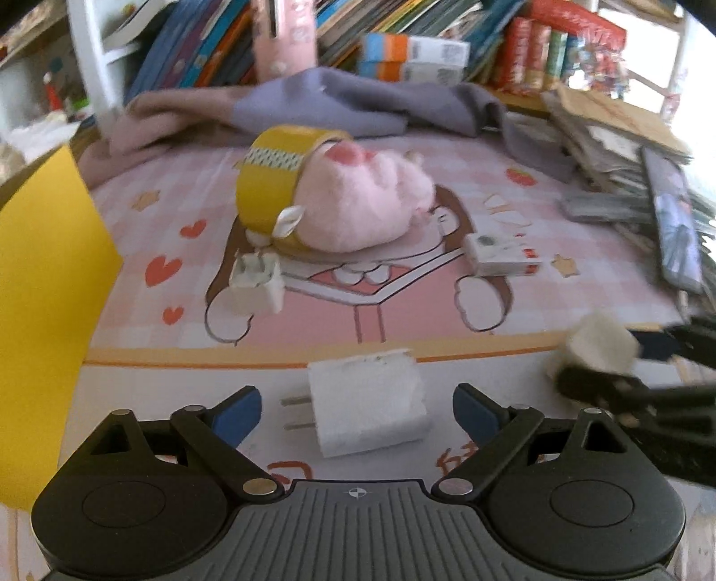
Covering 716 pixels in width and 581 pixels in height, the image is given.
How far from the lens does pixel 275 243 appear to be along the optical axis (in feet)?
0.771

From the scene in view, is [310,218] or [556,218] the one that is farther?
[556,218]

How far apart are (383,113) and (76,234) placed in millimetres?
337

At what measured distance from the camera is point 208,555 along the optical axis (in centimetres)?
3.9

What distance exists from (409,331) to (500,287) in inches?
3.06

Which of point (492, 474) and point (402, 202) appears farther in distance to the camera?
point (402, 202)

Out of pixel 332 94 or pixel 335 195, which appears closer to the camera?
pixel 335 195

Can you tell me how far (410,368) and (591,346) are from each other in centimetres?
10.2

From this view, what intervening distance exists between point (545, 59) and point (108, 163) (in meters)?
0.712

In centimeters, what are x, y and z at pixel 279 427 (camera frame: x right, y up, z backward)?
(-4.1, -6.0, -15.9)

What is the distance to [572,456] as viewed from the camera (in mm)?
62

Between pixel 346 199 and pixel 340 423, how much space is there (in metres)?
0.116

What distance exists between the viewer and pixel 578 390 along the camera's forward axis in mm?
140

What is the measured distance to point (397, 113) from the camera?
348 millimetres

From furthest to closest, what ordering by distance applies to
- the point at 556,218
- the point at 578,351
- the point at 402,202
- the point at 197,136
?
1. the point at 197,136
2. the point at 556,218
3. the point at 402,202
4. the point at 578,351

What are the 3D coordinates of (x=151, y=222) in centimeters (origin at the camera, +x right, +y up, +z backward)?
(-19.5, 8.2, -26.2)

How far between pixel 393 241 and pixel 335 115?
18.5 cm

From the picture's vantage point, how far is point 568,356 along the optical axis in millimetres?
152

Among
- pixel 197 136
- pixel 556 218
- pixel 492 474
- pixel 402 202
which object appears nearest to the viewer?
pixel 492 474

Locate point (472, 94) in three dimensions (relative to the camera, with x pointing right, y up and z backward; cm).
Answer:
(14.3, 27.4, -34.3)

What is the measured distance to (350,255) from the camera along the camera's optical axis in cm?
23.3

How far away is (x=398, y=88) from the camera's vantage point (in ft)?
1.094

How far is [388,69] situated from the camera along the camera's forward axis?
367mm
